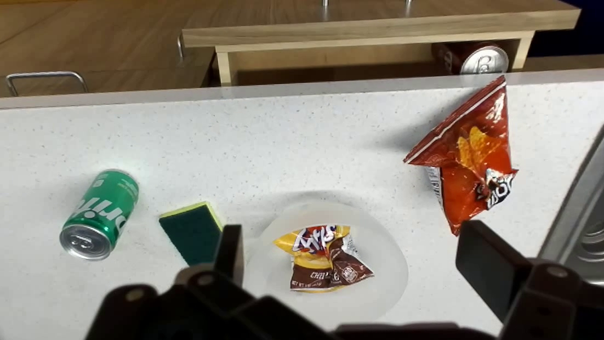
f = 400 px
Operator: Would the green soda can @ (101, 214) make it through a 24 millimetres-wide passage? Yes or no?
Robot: No
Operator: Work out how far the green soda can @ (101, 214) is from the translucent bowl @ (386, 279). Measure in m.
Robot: It comes to 0.356 metres.
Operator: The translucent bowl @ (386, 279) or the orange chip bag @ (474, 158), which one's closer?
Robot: The orange chip bag is closer.
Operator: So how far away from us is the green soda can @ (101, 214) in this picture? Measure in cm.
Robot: Close to 43.0 centimetres.
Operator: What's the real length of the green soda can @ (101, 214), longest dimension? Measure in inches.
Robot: 4.4 inches.
